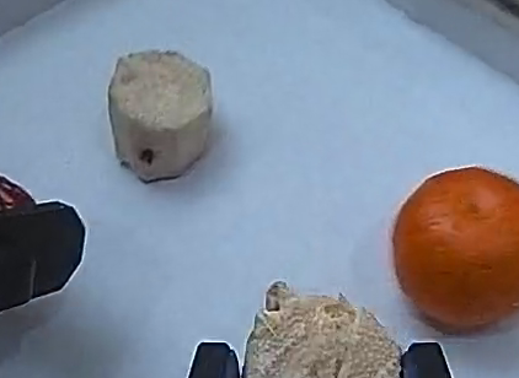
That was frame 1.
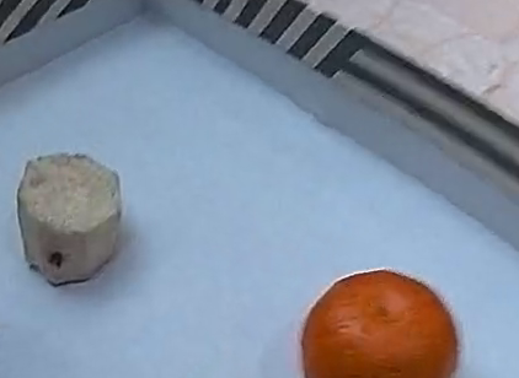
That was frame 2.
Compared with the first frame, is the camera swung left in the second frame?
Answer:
No.
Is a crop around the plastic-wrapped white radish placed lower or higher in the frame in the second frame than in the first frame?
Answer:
Lower.
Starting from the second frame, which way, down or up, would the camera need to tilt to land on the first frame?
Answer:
Down.
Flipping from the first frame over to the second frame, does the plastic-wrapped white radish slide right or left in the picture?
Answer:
Left.
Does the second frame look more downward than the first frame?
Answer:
No.
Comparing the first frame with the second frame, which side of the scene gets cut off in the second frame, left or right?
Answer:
Left.
